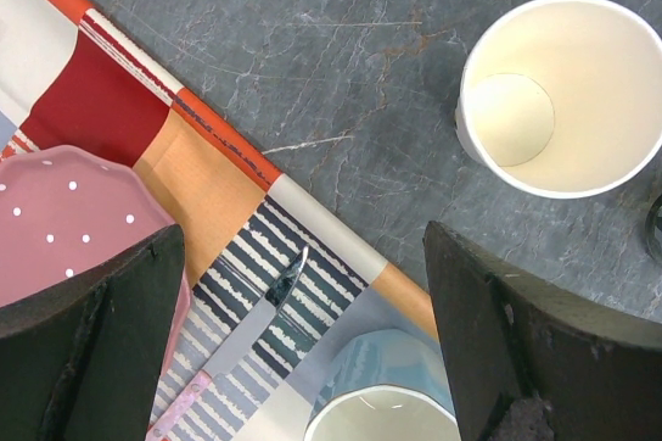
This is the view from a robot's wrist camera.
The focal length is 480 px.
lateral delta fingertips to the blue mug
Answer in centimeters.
5.1 centimeters right.

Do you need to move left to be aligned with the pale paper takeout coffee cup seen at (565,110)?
No.

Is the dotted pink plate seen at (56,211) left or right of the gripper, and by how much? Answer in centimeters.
18.6 centimeters left.

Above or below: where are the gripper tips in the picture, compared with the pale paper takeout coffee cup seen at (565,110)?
Below.

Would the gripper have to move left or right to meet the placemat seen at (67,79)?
Left.

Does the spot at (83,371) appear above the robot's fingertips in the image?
No.

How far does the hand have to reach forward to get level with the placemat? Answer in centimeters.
20.2 centimeters.

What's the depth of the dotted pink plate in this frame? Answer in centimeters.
35.3 centimeters.

